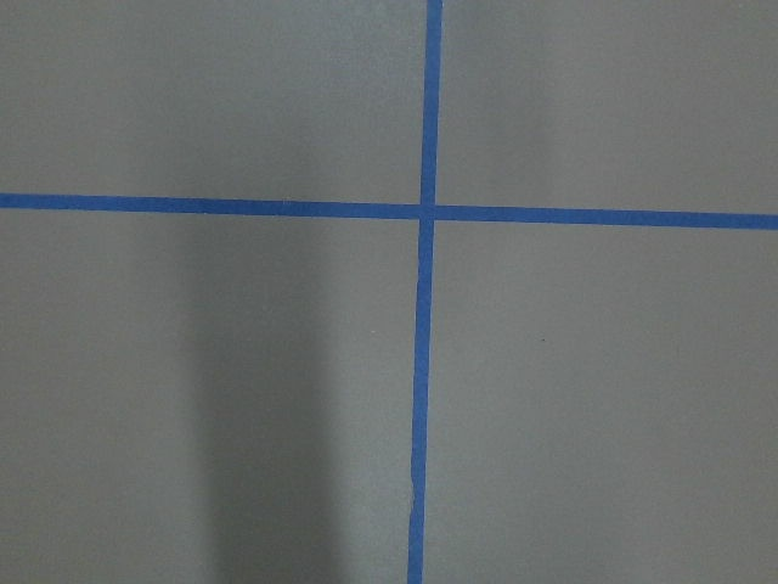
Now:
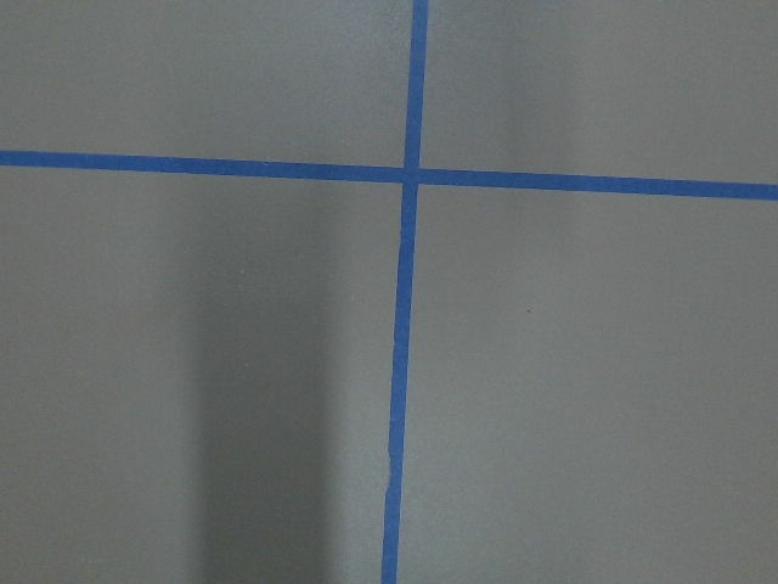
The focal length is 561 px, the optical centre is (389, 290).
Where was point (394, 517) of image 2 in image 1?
[417, 538]
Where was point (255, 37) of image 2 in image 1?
[272, 79]
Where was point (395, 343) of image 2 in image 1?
[415, 373]
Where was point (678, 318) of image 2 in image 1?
[684, 342]
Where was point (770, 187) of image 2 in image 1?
[769, 216]
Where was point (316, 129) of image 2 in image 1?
[334, 169]
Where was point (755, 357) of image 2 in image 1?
[756, 376]
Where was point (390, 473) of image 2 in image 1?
[413, 497]
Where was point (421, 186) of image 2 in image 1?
[437, 222]
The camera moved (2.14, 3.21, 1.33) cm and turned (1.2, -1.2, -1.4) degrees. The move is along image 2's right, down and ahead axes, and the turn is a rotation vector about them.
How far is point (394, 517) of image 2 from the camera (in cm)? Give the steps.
In image 1: (417, 538)
Lens distortion: small
With the camera's turn undone = (417, 538) rotated by (-1.2, 1.2, 1.4) degrees = (423, 553)
Shift in y = 553 - 517 = 36 px
Pixels from centre = 553 - 290 = 263 px
Depth = (focal length · move down - pixels from centre · move ahead) / shift = (561 · 3.21 - 263 · 1.33) / 36 = (1800.81 - 349.79) / 36 = 1451.02 / 36 = 40.3 cm
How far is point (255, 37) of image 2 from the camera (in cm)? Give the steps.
In image 1: (272, 79)
Lens distortion: small
With the camera's turn undone = (272, 79) rotated by (-1.2, 1.2, 1.4) degrees = (290, 91)
Shift in y = 91 - 37 = 54 px
Pixels from centre = 91 - 290 = -199 px
Depth = (focal length · move down - pixels from centre · move ahead) / shift = (561 · 3.21 - (-199) · 1.33) / 54 = (1800.81 - (-264.67)) / 54 = 2065.48 / 54 = 38.2 cm
